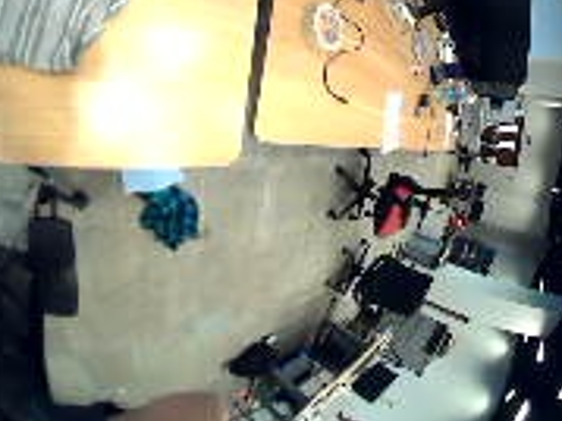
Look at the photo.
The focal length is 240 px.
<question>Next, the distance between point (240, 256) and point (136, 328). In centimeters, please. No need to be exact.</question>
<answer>84 cm</answer>
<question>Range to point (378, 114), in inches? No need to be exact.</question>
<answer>31 in from the camera.</answer>
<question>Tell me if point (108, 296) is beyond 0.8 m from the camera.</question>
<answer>yes</answer>
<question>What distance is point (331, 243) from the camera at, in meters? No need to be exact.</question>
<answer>That's 2.39 m.</answer>
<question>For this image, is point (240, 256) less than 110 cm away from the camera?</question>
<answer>no</answer>
